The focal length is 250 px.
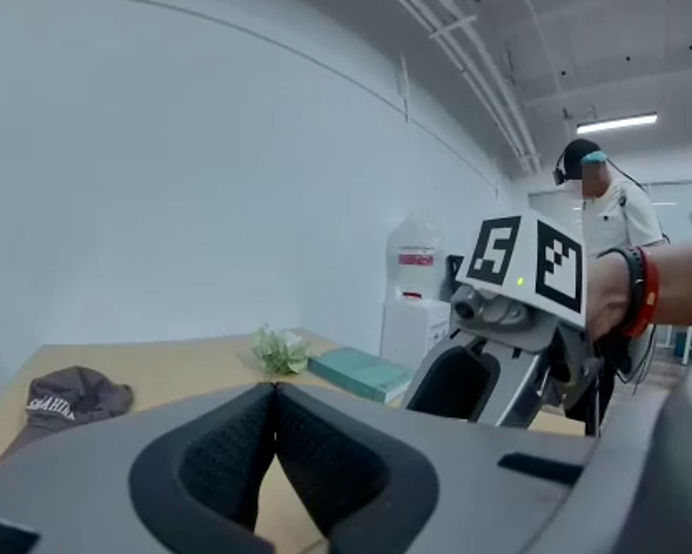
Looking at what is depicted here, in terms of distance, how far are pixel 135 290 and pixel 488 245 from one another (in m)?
0.993

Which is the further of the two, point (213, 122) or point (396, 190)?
point (396, 190)

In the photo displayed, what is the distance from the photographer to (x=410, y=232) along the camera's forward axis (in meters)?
1.644

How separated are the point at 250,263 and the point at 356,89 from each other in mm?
1408

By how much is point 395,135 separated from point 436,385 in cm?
197.1

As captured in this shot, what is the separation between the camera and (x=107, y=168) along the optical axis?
0.581 m

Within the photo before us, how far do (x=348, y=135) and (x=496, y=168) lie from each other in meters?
3.630

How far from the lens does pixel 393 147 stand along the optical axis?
5.797 feet

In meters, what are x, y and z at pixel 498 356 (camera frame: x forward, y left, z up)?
(0.179, -0.113, -0.058)

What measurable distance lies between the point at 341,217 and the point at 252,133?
0.657 m

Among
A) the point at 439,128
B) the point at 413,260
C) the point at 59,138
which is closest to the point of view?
the point at 59,138

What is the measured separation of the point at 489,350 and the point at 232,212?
3.322ft

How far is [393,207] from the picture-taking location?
1.760 meters

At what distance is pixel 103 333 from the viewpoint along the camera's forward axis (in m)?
0.615

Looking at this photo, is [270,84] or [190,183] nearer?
[190,183]

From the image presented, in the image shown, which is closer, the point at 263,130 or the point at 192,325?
the point at 192,325

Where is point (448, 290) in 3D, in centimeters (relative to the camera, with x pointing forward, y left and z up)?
(241.3, -96.8, -12.9)

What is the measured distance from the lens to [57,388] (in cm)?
22.2

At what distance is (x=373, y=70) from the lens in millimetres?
1631

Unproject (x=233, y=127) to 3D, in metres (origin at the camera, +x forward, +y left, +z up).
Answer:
(0.922, 0.468, 0.672)

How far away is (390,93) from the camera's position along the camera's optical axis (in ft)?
5.795

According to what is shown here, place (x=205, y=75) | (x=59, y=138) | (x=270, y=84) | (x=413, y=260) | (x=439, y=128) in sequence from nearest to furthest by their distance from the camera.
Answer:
(x=59, y=138)
(x=205, y=75)
(x=270, y=84)
(x=413, y=260)
(x=439, y=128)

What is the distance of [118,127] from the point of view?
1.923ft
